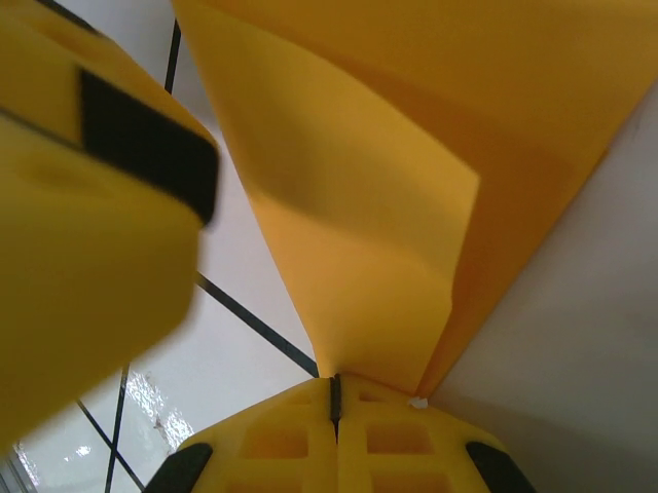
<question>Can you tell how far point (338, 168) is from the camera?</question>
<answer>0.085m.</answer>
<question>Check which of point (168, 366) and point (422, 412) is farther from the camera.</question>
<answer>Point (168, 366) is farther.</answer>
<question>How far is point (558, 115) located from point (338, 168)?</question>
<answer>About 0.041m, straight-line.</answer>
<question>How much further from the lens than point (558, 115) is point (266, 291)?</question>
<answer>Just about 0.044m.</answer>
<question>What is the distance between the camera and point (348, 68)?</question>
<answer>The camera is 0.082m from point (348, 68).</answer>
